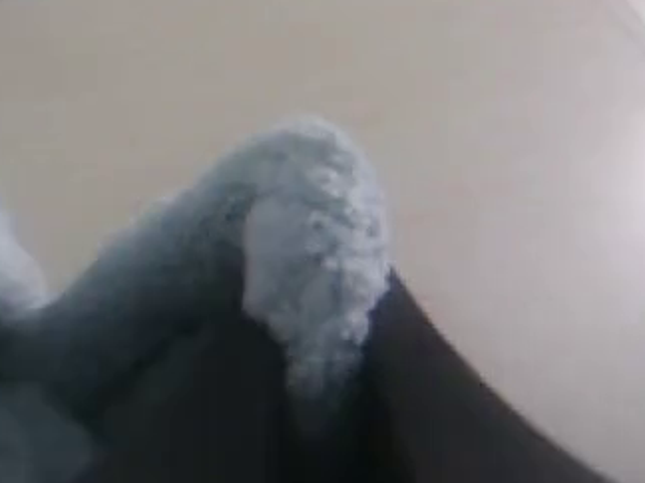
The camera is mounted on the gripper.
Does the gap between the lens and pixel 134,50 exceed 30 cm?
yep

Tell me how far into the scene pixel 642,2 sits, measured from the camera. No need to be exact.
86 cm

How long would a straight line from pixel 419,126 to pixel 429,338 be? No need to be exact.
56 cm

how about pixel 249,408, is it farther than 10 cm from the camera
nope

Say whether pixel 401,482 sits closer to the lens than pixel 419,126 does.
yep

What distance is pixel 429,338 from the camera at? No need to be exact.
10 cm

